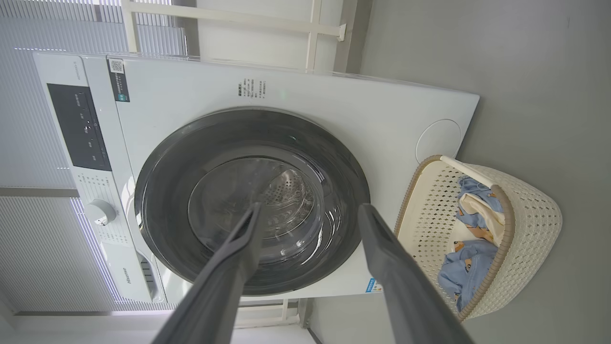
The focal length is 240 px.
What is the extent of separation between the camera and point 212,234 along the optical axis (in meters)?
0.540

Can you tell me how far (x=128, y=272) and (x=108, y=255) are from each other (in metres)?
0.060

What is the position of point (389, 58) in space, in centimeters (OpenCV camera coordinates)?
(31.3, -41.4, 85.3)

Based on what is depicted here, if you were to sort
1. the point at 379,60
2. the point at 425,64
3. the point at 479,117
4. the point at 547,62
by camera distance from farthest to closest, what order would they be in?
the point at 379,60
the point at 425,64
the point at 479,117
the point at 547,62

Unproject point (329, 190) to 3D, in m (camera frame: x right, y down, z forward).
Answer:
(0.053, 0.036, 0.479)

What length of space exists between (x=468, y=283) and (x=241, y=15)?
46.83 inches

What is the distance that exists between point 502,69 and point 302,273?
1.945 ft

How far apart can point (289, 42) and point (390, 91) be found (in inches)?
33.97

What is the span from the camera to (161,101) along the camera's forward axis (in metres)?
0.384

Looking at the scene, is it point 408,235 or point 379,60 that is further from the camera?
point 379,60

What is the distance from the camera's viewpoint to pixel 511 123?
0.419 metres

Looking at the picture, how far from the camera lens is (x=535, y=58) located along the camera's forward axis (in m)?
0.378

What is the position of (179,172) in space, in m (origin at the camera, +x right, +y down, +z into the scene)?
(-0.217, 0.001, 0.416)

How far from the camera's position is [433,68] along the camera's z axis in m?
0.631

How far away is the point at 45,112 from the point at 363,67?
4.927 ft

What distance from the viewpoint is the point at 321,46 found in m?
1.151

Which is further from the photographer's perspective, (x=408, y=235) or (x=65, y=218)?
(x=65, y=218)

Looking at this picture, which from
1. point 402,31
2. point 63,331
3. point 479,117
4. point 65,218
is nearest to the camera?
point 479,117

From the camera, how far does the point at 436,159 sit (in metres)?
0.429

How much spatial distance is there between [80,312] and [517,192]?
268.1 cm

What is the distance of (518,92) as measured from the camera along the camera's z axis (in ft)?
1.339

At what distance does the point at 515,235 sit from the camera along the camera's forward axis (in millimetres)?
299

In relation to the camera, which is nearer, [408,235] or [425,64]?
[408,235]
